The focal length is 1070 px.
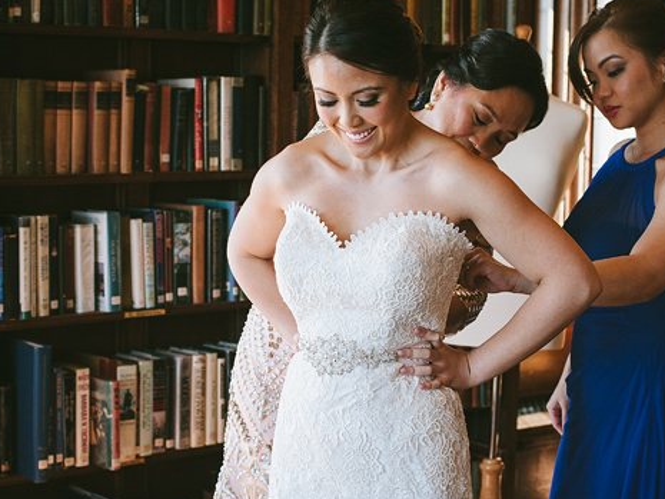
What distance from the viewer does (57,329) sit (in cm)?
315

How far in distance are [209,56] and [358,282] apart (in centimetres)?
186

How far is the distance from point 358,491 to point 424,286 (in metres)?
0.33

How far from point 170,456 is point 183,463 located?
1.06 ft

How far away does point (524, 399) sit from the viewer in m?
4.09

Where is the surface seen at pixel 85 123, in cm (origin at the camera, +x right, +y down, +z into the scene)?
(-66, -34, 292)

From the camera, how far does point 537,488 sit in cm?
388

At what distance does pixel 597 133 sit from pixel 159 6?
224 cm

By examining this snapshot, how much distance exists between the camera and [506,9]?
140 inches

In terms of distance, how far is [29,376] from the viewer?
285 centimetres

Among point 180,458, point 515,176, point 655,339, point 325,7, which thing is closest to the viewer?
point 325,7

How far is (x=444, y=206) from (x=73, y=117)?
1544mm

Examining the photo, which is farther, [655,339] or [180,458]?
[180,458]

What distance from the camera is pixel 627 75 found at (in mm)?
1954

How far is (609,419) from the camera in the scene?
1971 mm

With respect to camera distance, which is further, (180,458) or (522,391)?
(522,391)

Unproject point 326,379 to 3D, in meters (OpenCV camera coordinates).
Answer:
(-0.01, 0.20, 1.68)

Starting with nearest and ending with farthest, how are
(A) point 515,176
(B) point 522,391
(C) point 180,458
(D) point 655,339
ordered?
(D) point 655,339 < (A) point 515,176 < (C) point 180,458 < (B) point 522,391

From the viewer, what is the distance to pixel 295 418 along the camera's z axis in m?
1.71

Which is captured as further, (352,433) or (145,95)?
(145,95)

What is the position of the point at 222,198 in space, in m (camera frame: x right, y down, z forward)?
(-0.34, -0.16, 3.40)

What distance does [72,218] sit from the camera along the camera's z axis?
3056 mm

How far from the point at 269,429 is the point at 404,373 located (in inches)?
28.4
